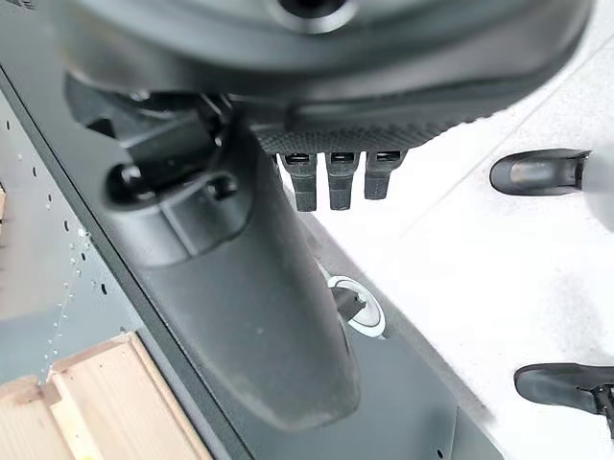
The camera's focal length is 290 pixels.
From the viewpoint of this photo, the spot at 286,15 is 4.1 cm away.
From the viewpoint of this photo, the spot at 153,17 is 4.3 cm away.
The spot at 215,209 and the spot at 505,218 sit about 56.0 cm from each other.
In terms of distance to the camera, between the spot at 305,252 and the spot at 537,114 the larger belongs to the spot at 537,114.
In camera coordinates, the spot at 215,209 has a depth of 4.8 cm.
